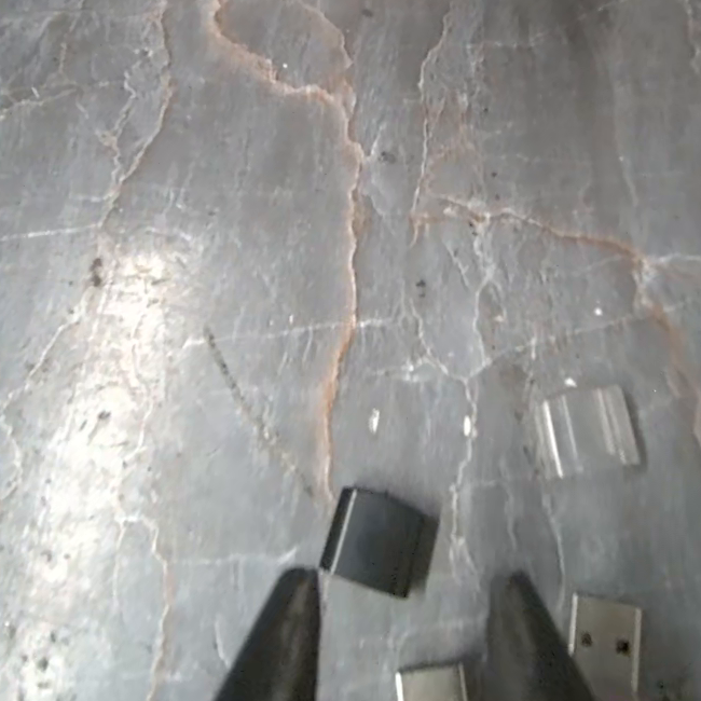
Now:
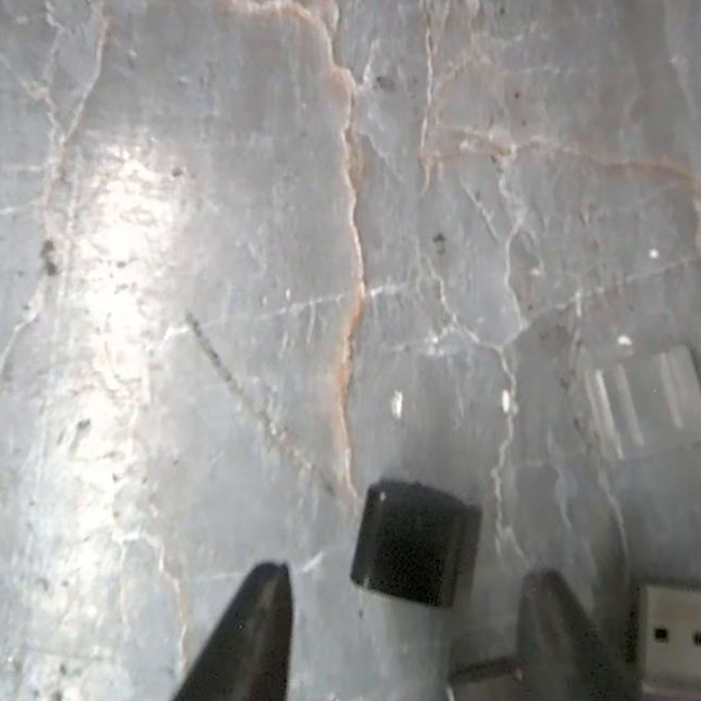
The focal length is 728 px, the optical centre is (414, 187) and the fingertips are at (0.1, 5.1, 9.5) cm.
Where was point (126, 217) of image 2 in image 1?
[165, 244]
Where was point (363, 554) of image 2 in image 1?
[330, 551]
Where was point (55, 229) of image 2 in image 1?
[105, 249]
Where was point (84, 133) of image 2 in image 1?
[140, 174]
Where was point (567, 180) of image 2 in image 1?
[530, 246]
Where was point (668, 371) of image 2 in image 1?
[604, 406]
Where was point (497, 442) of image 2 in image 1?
[457, 461]
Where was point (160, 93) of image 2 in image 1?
[206, 149]
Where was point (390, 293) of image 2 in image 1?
[377, 326]
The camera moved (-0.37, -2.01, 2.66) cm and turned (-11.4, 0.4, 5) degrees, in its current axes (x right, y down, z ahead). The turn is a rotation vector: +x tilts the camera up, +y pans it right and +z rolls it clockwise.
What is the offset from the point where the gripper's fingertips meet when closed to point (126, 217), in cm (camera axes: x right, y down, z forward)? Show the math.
Same point in image 1: (165, 244)
Lens distortion: small
Without the rotation = (165, 244) rotated by (11.4, -0.4, -5) degrees = (159, 121)
Shift in y = 121 - 217 = -96 px
Pixels from centre = 121 - 187 = -66 px
Depth = (focal length · move down - pixels from centre · move ahead) / shift = (728 · (-2.01) - (-66) · 2.66) / (-96) = (-1463.28 - (-175.56)) / (-96) = -1287.72 / (-96) = 13.4 cm
Right of the camera = (x - centre x) · depth / focal length = (126 - 414) · 13.4 / 728 = -5.3 cm
Down from the camera = (y - centre y) · depth / focal length = (217 - 187) · 13.4 / 728 = 0.6 cm
From the fingertips = (right, down, depth) - fingertips = (-5.3, 0.6, 13.4) - (0.1, 5.1, 9.5) = (-5.4, -4.5, 3.9) cm
Between the fingers? no
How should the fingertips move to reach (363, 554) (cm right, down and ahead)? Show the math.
Same point in image 1: (330, 551)
Lens distortion: small
Without the rotation = (330, 551) rotated by (11.4, -0.4, -5) degrees = (355, 390)
Shift in y = 390 - 554 = -164 px
Pixels from centre = 390 - 187 = 203 px
Depth = (focal length · move down - pixels from centre · move ahead) / shift = (728 · (-2.01) - 203 · 2.66) / (-164) = (-1463.28 - 539.98) / (-164) = -2003.26 / (-164) = 12.2 cm
Right of the camera ≈ -0.9 cm
Down from the camera ≈ 5.7 cm
From the fingertips = (right, down, depth) - fingertips = (-0.9, 5.7, 12.2) - (0.1, 5.1, 9.5) = (-1.0, 0.6, 2.7) cm
Between the fingers? no
